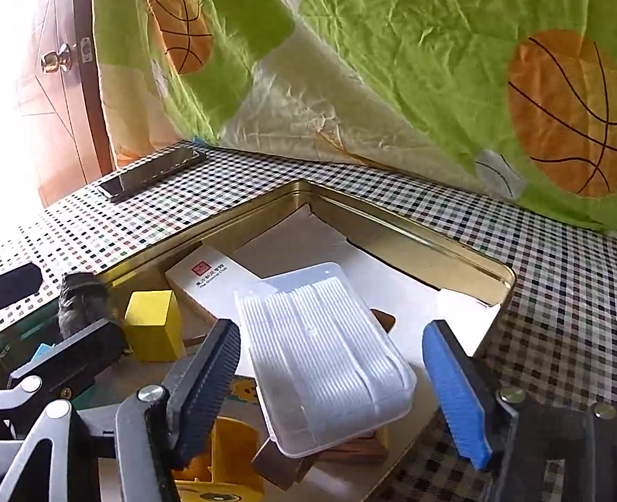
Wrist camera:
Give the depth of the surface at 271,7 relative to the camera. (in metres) 0.341 m
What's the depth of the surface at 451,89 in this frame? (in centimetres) 29.0 cm
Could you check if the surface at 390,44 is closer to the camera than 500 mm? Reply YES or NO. YES
